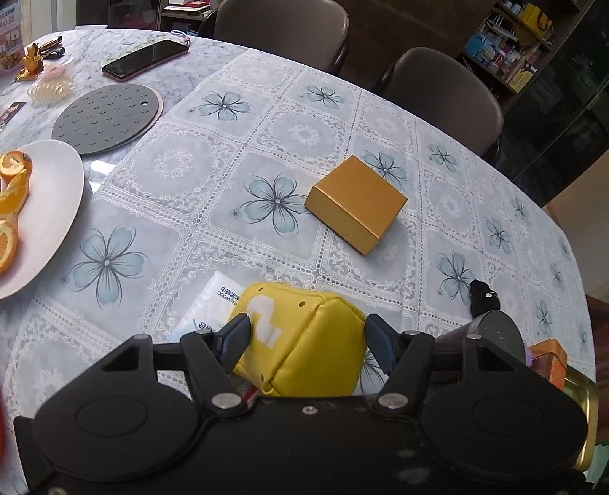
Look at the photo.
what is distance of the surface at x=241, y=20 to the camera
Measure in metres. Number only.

0.760

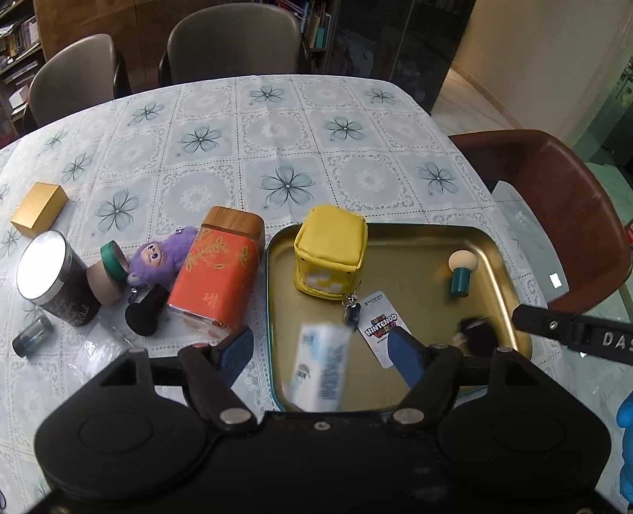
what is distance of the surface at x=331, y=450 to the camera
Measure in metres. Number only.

0.050

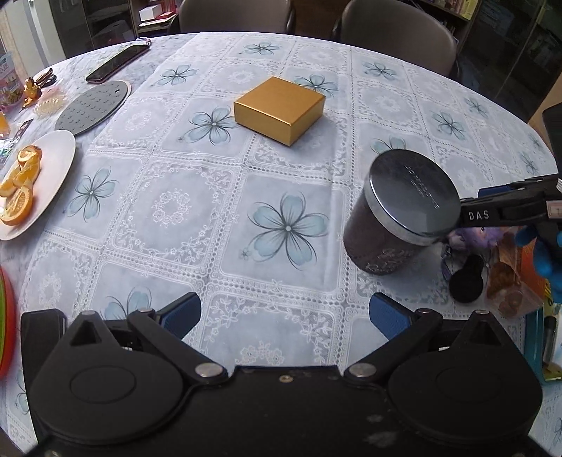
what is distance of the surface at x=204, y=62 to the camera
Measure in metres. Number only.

0.406

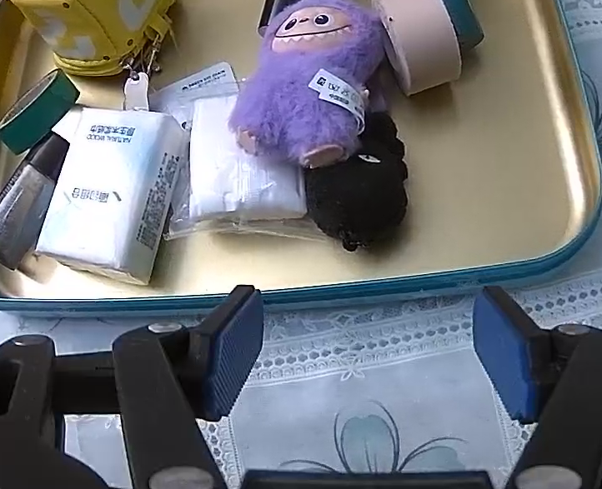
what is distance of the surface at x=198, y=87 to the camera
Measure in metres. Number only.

0.311

